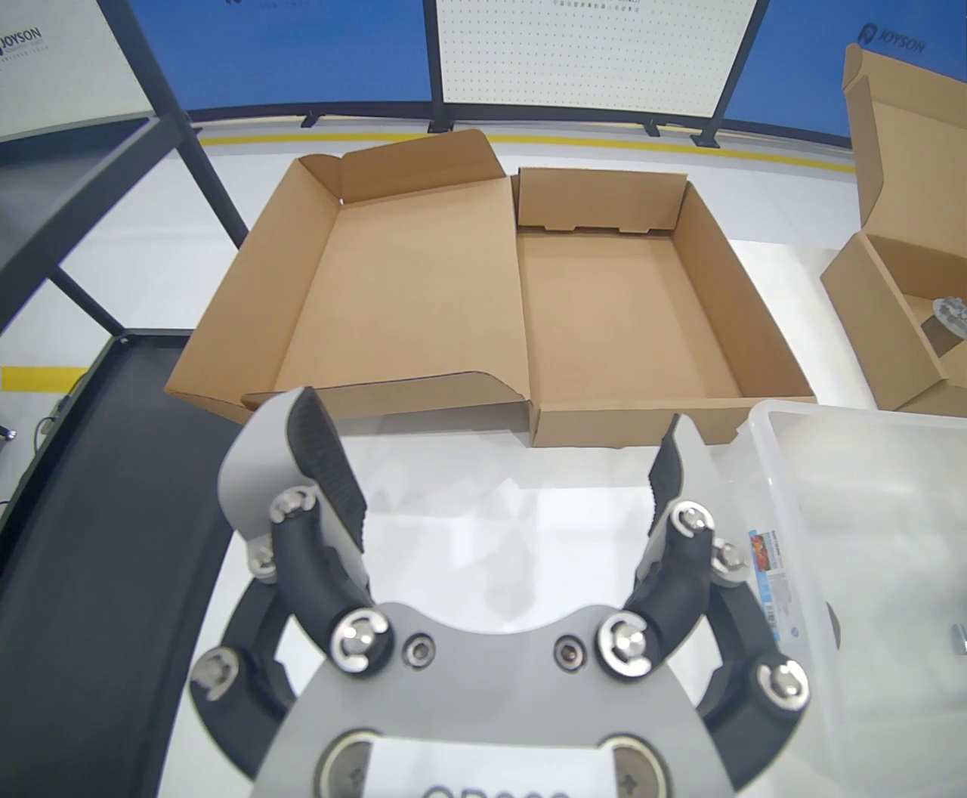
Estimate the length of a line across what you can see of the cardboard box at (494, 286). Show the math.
Physical size ≈ 46.0 cm
Endpoints: (232, 265), (766, 309)
Apparent size = √((766 − 232)² + (309 − 265)²) = 536 px
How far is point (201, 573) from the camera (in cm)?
26.0
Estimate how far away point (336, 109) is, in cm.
154.6
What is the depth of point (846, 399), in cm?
33.4
